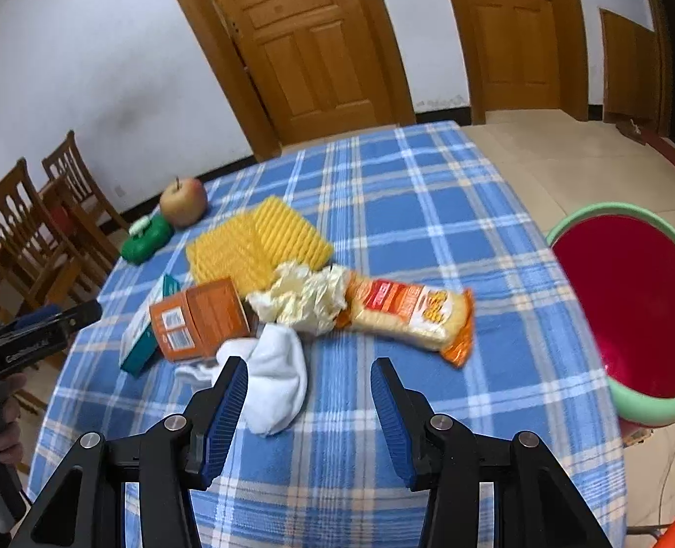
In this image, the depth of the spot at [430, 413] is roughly 8.1 cm.
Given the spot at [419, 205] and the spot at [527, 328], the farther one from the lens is the spot at [419, 205].
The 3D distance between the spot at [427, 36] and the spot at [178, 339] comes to 174.1 cm.
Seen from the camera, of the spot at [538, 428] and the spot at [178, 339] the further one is the spot at [178, 339].
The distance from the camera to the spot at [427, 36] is 117.7 cm.
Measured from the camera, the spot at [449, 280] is 21.3 cm away.
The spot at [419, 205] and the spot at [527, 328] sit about 15.6 cm from each other.
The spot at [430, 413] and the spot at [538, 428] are 10.5 cm apart.
